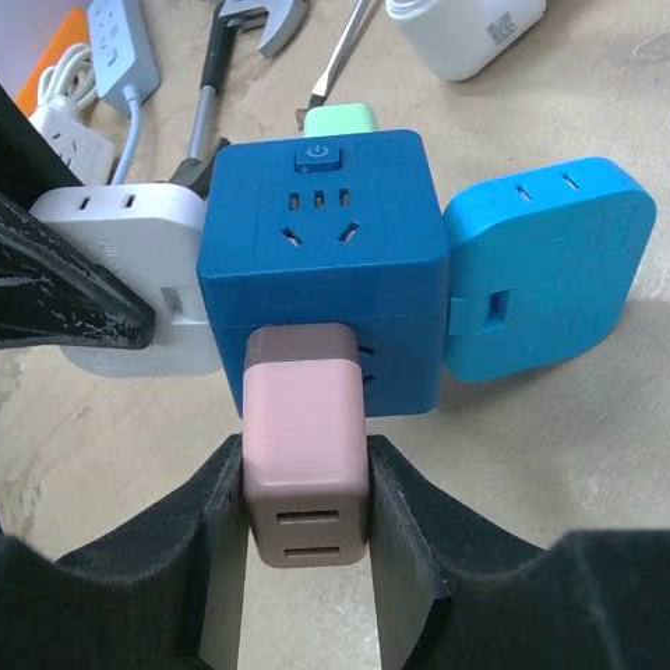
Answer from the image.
<question>How wide does the pink plug seen at (307, 487) measure?
(1) 9.3 centimeters
(2) 4.8 centimeters
(3) 1.3 centimeters
(4) 2.4 centimeters</question>
<answer>(4) 2.4 centimeters</answer>
<question>How long do you think the pink plug seen at (307, 487) is?
(1) 5.4 centimeters
(2) 2.6 centimeters</question>
<answer>(1) 5.4 centimeters</answer>
<question>The white plug seen at (130, 224) — depth?
(1) 15.7 centimeters
(2) 26.0 centimeters
(3) 42.9 centimeters</question>
<answer>(1) 15.7 centimeters</answer>
<question>If you measured from the camera, would the blue cube socket seen at (324, 251) or the pink plug seen at (307, 487) be closer?
(1) the blue cube socket
(2) the pink plug</question>
<answer>(2) the pink plug</answer>
